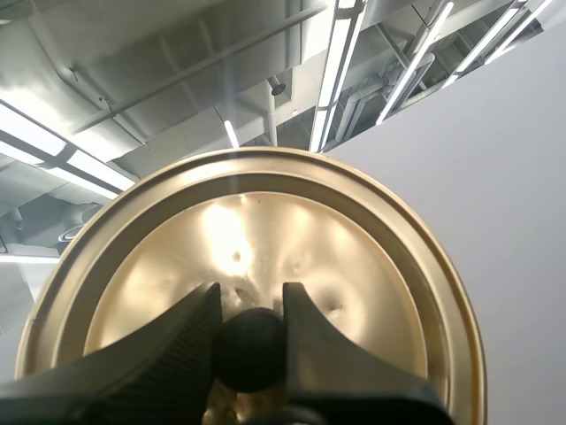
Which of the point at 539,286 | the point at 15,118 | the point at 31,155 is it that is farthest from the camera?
the point at 31,155

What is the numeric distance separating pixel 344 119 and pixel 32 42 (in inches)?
125.20

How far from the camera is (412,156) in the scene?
0.437 metres

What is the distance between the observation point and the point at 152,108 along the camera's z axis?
225.6 cm

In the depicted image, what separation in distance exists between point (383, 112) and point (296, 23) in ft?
6.160

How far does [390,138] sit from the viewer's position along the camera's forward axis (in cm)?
44.3

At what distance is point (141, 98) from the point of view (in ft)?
6.920

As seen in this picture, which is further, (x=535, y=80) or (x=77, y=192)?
(x=77, y=192)

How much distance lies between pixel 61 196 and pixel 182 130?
3.486 feet

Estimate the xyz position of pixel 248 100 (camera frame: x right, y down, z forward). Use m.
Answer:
(-0.335, -0.919, 2.964)

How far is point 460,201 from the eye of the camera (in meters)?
0.426

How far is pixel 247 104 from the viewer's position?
9.896ft

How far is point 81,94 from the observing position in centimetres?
184.2

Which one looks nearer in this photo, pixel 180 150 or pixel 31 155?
pixel 31 155

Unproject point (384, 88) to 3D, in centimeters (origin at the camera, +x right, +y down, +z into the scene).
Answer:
(106.4, -129.8, 376.8)

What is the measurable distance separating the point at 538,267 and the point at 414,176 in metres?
0.183

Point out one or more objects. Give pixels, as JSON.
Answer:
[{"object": "golden lid", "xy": [266, 222]}]

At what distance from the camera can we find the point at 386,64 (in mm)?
3503
